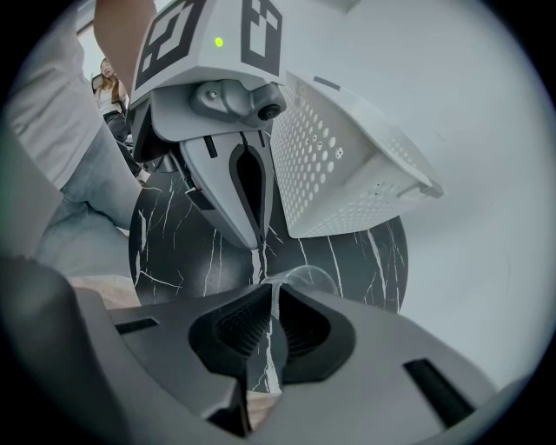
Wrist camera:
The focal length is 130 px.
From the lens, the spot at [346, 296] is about 9.2 in away.
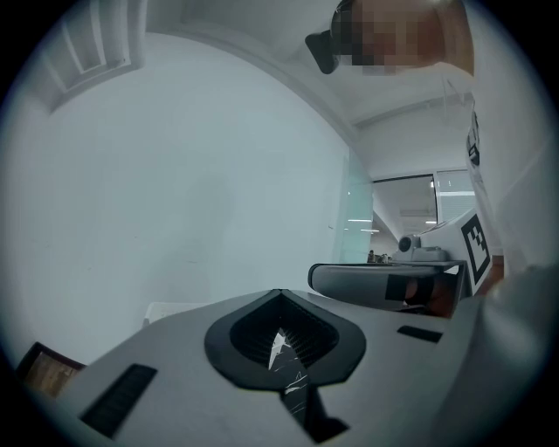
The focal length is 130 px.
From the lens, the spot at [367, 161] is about 73.8 in away.
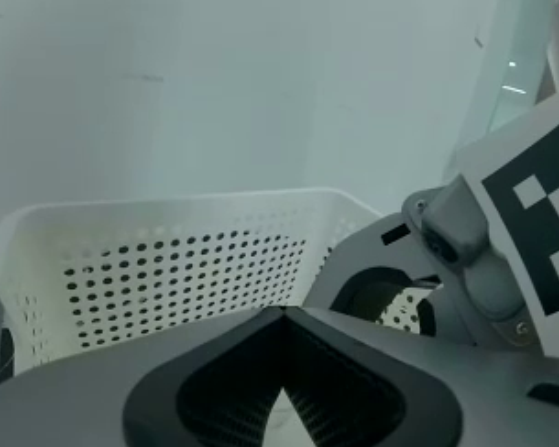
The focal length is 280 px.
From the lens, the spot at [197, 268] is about 11.6 in away.
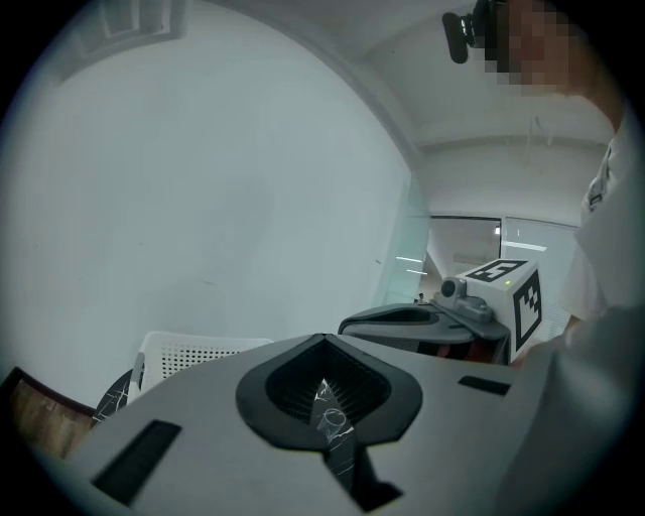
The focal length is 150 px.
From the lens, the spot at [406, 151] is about 71.9 in away.
